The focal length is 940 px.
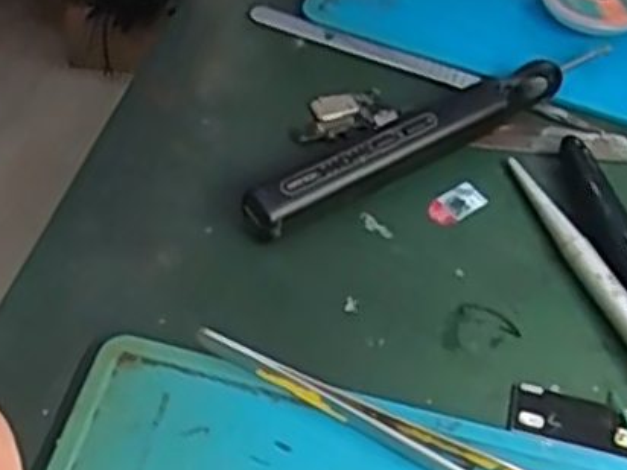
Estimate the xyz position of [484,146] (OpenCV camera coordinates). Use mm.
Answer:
(58, -30, 319)

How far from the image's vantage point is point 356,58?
33.9cm

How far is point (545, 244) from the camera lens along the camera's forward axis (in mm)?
296

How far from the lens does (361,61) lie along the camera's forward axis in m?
0.339

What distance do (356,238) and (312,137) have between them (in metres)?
0.042

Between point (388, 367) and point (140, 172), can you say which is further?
point (140, 172)

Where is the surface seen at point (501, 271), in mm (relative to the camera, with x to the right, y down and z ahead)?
(58, 11, 289)

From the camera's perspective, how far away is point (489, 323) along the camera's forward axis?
0.902ft

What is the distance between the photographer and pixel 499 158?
1.033ft

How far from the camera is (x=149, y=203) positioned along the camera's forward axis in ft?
0.951

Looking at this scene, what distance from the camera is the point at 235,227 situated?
0.285 meters

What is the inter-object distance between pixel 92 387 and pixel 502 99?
6.42 inches

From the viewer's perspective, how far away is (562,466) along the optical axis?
245mm

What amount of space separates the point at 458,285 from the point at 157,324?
0.298 feet

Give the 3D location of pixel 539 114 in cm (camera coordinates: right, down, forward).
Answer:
(7.9, -4.2, 32.8)

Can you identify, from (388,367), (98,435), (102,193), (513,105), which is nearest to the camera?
(98,435)

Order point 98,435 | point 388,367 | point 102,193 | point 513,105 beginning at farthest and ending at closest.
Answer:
1. point 513,105
2. point 102,193
3. point 388,367
4. point 98,435

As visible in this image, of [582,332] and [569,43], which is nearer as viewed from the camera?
[582,332]

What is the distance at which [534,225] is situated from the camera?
300mm

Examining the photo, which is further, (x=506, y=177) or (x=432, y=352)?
(x=506, y=177)

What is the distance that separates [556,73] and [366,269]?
10.2cm

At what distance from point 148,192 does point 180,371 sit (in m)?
0.066

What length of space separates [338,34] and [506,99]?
0.068m
